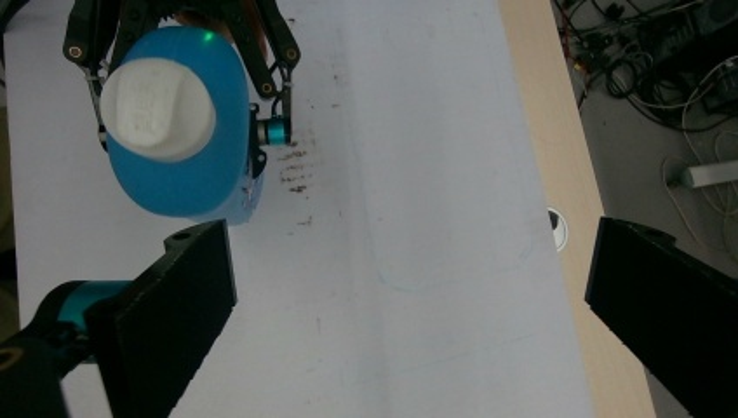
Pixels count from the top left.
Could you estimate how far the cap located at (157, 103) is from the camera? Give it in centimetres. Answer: Around 11.8 cm
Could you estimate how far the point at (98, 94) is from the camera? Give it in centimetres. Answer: Around 18.4 cm
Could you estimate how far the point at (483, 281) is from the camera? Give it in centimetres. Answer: Around 39.1 cm
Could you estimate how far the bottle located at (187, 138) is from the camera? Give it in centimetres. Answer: Around 12.9 cm
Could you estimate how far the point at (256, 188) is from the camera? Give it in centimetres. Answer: Around 22.9 cm
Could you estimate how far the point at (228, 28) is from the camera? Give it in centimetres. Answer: Around 18.9 cm
